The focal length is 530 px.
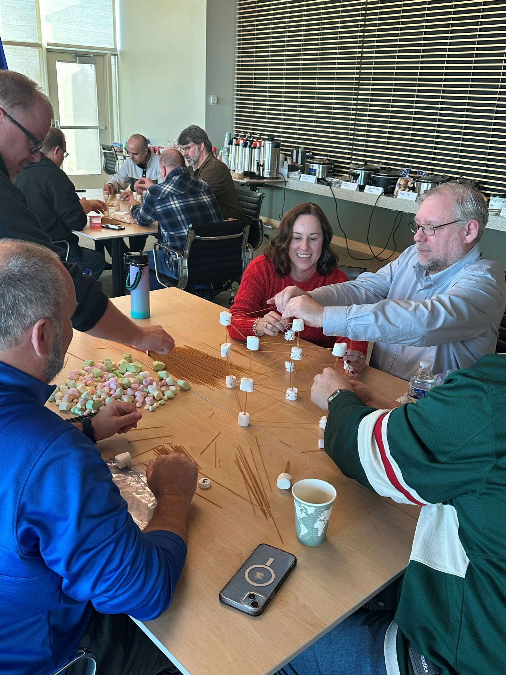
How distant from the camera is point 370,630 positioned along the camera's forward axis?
1.28 meters

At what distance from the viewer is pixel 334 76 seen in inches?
271

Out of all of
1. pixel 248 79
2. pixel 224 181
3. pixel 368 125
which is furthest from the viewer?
pixel 248 79

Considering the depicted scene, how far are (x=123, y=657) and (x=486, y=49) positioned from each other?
6000 mm

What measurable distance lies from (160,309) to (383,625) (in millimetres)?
1731

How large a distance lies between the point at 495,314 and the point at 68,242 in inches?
128

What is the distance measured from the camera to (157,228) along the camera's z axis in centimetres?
437

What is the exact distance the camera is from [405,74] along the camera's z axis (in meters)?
6.06

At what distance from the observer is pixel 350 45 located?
6594mm

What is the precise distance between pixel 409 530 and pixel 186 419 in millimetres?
734

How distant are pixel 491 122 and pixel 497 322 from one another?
4135mm

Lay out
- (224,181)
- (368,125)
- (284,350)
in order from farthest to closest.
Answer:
1. (368,125)
2. (224,181)
3. (284,350)

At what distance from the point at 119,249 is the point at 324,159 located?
369 centimetres

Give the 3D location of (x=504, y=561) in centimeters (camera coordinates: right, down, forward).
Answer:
(48, 43, 103)

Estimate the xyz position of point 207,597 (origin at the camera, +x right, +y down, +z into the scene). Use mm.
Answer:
(-90, 514, 1054)

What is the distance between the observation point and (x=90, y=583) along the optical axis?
36.4 inches

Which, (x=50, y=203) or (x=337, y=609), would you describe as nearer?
(x=337, y=609)

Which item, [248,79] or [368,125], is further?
[248,79]

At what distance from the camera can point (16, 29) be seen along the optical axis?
915cm

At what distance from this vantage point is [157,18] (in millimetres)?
8844

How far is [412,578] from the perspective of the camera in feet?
3.71

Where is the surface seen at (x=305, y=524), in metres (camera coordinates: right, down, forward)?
(0.11, 0.41, 1.16)

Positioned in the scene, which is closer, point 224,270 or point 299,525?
point 299,525
